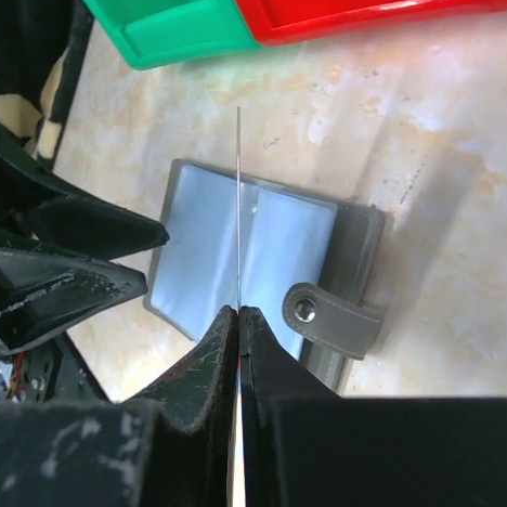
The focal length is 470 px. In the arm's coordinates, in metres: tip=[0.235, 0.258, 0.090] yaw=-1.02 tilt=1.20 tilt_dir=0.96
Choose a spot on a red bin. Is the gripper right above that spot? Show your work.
Red bin: at (290, 14)
Where the gripper would land: (345, 316)
Gap right in the picture ≈ -0.010 m
Gap up in the picture ≈ 0.129 m
Picture right, in the arm's axes = (cos(yaw), sin(yaw)) = (cos(-1.02), sin(-1.02)) = (0.523, -0.852)
Picture up, in the arm's axes = (-sin(yaw), cos(yaw)) = (0.852, 0.523)
Move = gap right × picture right + gap up × picture up = -0.010 × (0.523, -0.852) + 0.129 × (0.852, 0.523) = (0.105, 0.076) m
New position = tip + move = (0.235, 0.258) + (0.105, 0.076) = (0.340, 0.334) m
Length of the move = √(0.105² + 0.076²) = 0.130 m
Lined up (within 0.02 m)? 0.130 ≥ 0.02, so no
